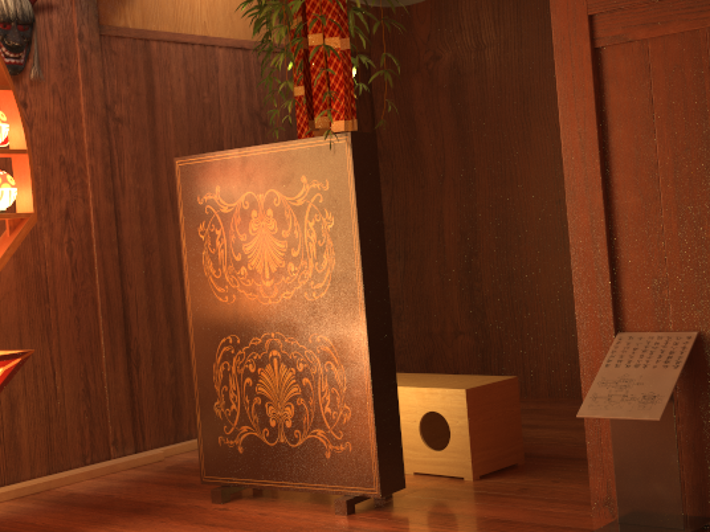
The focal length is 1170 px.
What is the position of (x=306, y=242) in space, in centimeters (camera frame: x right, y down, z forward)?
(-16, -8, 394)

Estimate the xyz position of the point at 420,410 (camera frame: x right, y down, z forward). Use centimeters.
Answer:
(24, 54, 435)

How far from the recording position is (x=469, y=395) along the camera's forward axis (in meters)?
4.21

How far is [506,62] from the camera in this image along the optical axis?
599 cm

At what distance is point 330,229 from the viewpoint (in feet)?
12.7

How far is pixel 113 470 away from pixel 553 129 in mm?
2694

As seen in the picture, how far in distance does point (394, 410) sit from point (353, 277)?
0.47 metres

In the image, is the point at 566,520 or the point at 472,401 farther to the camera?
the point at 472,401

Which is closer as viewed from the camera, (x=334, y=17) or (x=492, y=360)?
(x=334, y=17)

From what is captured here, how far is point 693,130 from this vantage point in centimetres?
330

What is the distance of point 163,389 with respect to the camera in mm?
5296

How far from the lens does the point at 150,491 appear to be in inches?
177

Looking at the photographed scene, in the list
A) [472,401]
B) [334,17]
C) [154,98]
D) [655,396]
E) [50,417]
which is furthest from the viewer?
[154,98]

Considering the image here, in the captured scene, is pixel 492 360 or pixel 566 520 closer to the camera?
pixel 566 520

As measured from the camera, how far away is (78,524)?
4034 millimetres

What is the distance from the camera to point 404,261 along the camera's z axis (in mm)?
6506

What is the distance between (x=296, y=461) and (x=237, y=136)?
2174mm

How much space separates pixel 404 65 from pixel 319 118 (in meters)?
2.57

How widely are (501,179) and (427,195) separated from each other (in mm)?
483

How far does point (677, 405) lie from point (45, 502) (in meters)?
2.40

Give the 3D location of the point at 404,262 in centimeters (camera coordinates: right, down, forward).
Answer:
(28, -2, 651)

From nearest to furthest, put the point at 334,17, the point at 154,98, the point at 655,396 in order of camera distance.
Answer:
the point at 655,396, the point at 334,17, the point at 154,98

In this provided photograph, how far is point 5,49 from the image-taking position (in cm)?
468
